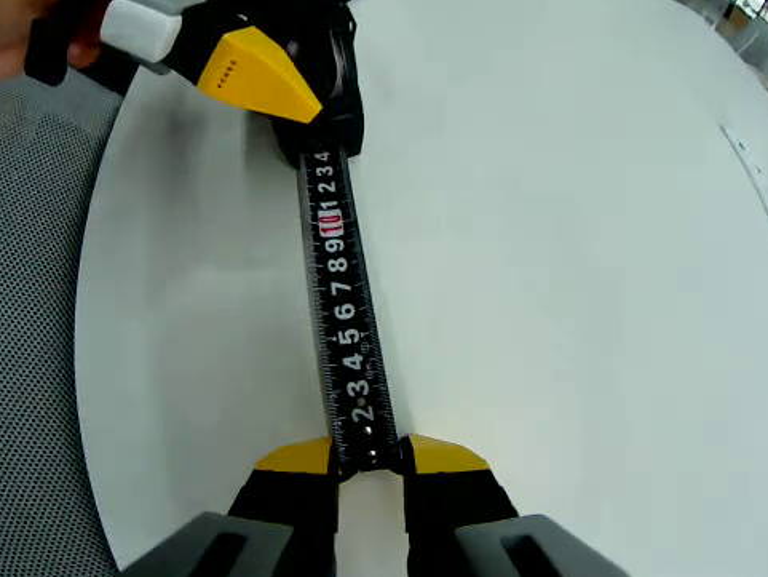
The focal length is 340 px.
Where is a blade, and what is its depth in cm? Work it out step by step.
Pixel: (340, 299)
Opposite edges: (315, 310), (370, 303)
Apparent size = √((370 − 315)² + (310 − 303)²) = 55 px
Actual size ≈ 2.1 cm
Distance = focal length × actual size / apparent size = 340 × 2.1 / 55 = 13.0 cm
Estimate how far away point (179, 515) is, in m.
0.116
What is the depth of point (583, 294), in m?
0.140
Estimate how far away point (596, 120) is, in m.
0.175
